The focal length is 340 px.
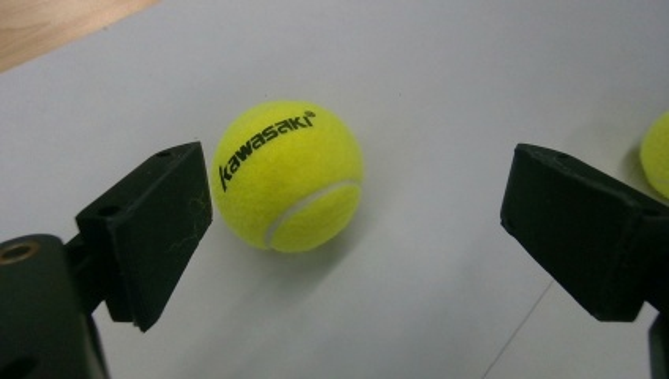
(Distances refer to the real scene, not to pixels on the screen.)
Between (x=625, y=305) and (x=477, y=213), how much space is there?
0.410 ft

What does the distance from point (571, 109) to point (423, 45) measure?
11.0 cm

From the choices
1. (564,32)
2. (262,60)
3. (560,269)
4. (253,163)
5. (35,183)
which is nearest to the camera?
(560,269)

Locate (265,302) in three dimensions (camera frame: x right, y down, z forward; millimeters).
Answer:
(-32, 53, 161)

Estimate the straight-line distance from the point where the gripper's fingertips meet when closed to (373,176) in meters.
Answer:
0.088

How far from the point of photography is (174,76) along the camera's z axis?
0.209 m

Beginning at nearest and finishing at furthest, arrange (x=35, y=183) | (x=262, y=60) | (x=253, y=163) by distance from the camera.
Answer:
(x=253, y=163), (x=35, y=183), (x=262, y=60)

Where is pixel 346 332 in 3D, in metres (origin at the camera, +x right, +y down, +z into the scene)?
(0.005, 0.066, 0.159)

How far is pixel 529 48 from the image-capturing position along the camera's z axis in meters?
0.252

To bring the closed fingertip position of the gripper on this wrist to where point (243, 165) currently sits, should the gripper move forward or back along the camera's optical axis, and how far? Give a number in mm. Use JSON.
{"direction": "forward", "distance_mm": 19}

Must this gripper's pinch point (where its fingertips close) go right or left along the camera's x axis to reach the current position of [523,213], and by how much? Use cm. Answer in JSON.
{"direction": "right", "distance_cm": 4.5}

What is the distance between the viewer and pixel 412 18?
9.91 inches

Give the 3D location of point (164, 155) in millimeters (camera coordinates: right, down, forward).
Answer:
(-43, -9, 87)

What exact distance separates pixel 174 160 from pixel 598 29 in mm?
333

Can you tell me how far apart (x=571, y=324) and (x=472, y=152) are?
104 mm

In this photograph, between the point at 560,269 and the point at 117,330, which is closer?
the point at 560,269

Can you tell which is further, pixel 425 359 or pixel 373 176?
pixel 373 176

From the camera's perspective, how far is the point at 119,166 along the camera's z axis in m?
0.181

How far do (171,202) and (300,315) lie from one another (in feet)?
0.333

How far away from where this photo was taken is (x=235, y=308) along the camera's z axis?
0.158 meters

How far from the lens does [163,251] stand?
75mm

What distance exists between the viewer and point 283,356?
15.2 cm

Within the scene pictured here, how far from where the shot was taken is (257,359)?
0.495ft

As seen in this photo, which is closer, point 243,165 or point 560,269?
point 560,269

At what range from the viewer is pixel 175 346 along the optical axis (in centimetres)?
15.0

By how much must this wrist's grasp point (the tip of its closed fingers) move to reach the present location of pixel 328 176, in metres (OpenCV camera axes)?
(-0.007, 0.000, 0.022)
